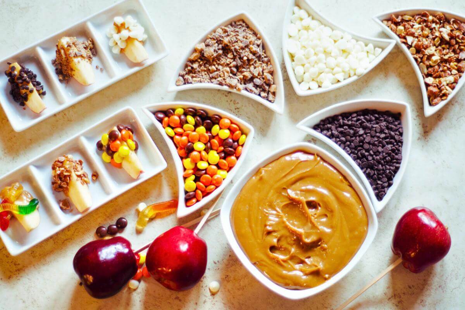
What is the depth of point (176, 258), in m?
0.90
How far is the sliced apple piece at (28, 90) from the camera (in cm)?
92.9
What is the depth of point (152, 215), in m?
0.96
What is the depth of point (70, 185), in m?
0.93
